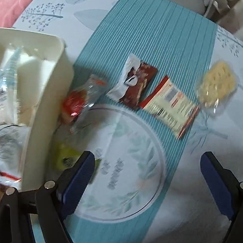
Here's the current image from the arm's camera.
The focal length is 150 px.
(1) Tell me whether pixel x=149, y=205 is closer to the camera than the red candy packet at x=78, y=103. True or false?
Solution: False
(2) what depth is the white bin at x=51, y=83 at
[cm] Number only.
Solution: 17
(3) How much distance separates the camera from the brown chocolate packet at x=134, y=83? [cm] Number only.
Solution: 23
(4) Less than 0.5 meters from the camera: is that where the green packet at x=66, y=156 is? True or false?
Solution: True
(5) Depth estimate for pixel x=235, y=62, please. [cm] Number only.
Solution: 25
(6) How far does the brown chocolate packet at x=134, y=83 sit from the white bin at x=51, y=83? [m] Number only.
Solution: 0.12
